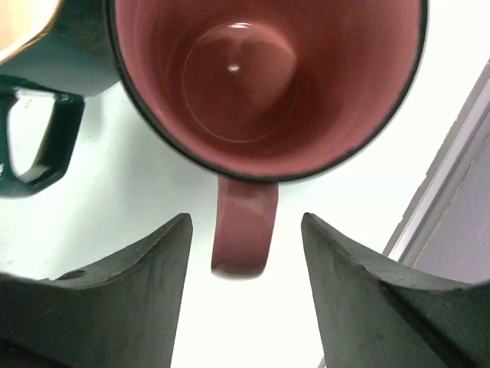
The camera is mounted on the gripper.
**A robot must reject the incorrect claim about distance to the camera. Which does it reject: the pink mug is nearer or the mug handle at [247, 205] is nearer?**
the pink mug is nearer

**A robot must reject the incorrect claim about distance to the camera. Which does it reject: the mug handle is nearer or the pink mug is nearer?**
the pink mug is nearer

